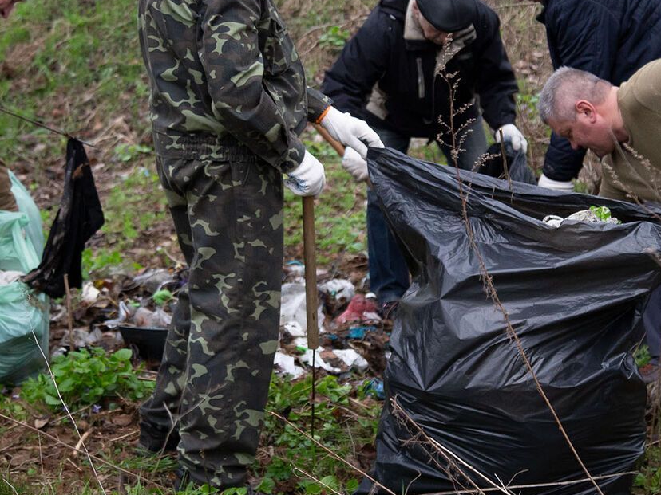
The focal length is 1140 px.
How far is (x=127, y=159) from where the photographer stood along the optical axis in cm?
803

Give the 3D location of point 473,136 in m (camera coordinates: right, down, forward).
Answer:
(0.66, -0.51, 5.23)

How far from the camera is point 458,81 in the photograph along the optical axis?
16.4 ft

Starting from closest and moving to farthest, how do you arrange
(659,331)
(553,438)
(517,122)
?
(553,438) → (659,331) → (517,122)

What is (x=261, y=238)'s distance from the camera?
340 cm

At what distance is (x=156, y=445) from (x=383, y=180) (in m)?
1.15

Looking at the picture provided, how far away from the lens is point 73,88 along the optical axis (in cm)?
919

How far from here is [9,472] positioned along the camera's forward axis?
3.54 m

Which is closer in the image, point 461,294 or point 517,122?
point 461,294

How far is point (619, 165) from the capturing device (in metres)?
3.99

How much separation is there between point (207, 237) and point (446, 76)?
1.18 m

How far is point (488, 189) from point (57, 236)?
164cm

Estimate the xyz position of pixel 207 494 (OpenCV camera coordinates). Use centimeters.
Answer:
(-35, 71, 341)

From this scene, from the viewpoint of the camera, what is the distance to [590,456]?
10.7 feet

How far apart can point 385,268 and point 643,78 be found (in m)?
1.72

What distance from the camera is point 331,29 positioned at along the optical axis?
8268 mm

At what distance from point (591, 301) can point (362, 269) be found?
2.82 meters

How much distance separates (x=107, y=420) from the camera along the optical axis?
4.15 m

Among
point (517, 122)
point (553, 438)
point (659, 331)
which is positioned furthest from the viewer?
point (517, 122)

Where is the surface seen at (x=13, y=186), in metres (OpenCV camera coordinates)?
(-1.28, -0.25, 4.73)

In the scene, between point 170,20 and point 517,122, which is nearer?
point 170,20

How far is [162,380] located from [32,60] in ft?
21.5

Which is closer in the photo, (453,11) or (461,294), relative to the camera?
(461,294)
